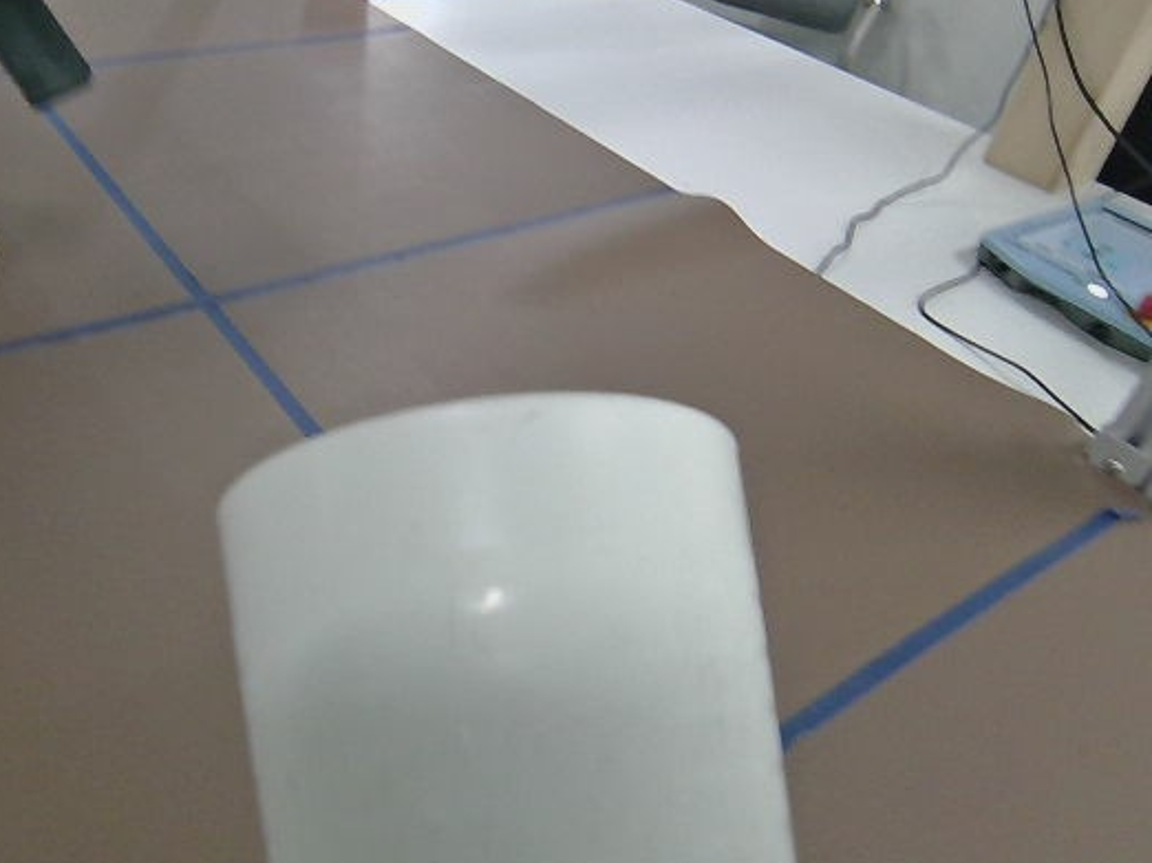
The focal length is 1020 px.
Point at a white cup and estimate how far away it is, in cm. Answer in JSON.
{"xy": [497, 594], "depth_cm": 11.3}
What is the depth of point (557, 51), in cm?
137.3
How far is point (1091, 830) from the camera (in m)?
0.40
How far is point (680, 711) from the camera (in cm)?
11.9
